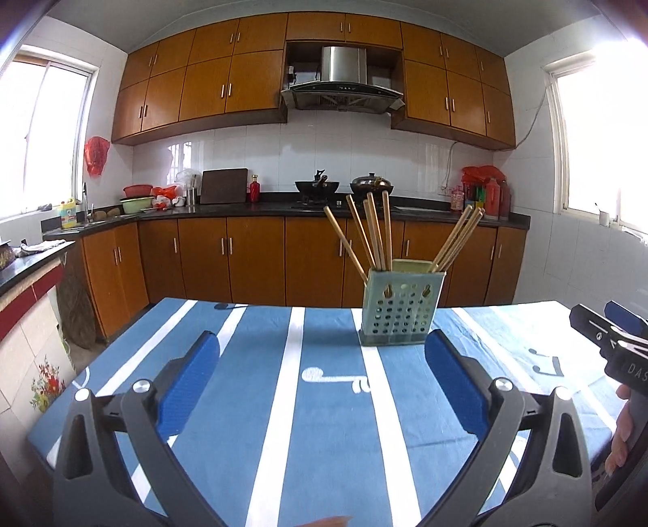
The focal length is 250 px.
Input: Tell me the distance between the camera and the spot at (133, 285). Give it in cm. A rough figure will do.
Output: 142 cm
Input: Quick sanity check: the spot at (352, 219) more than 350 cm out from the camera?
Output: no
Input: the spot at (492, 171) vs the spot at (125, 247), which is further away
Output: the spot at (492, 171)
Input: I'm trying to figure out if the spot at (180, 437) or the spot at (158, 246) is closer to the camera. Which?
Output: the spot at (180, 437)
